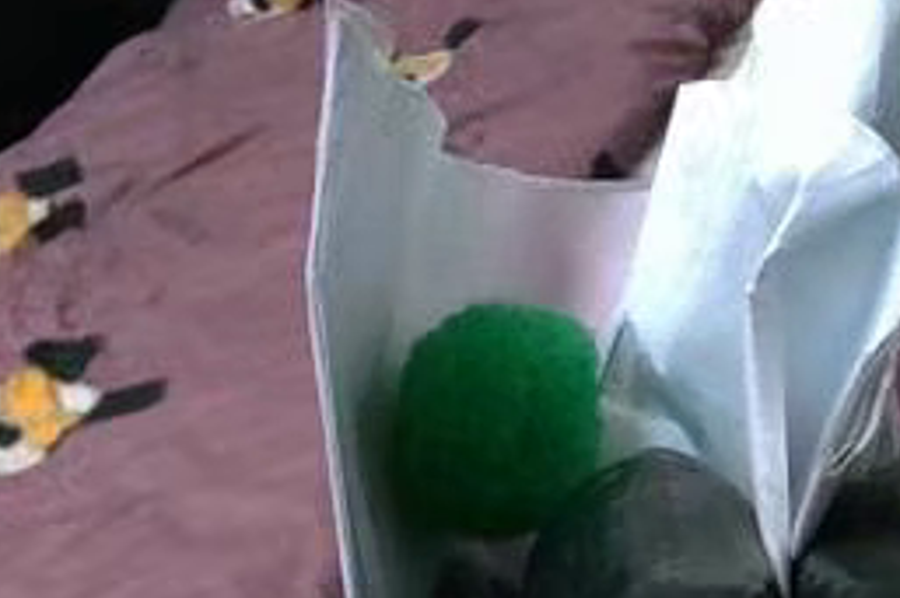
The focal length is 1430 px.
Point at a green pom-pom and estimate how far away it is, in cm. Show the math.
Location: (499, 386)
Opposite edges: (495, 305), (495, 536)
Size in the image = 536 - 305 = 231 px
Real size ~ 1.6 cm
Depth = focal length * real size / size in the image = 1430 * 1.6 / 231 = 9.9 cm
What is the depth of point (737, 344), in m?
0.094
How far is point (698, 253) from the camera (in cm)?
10.3
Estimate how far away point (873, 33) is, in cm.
9.8
